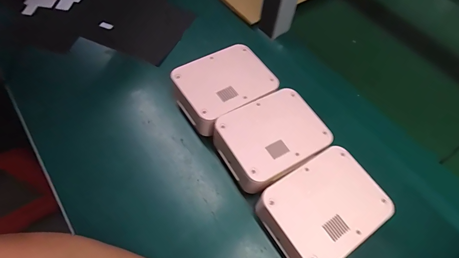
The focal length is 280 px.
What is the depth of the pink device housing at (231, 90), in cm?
41.2
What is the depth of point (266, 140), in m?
0.344
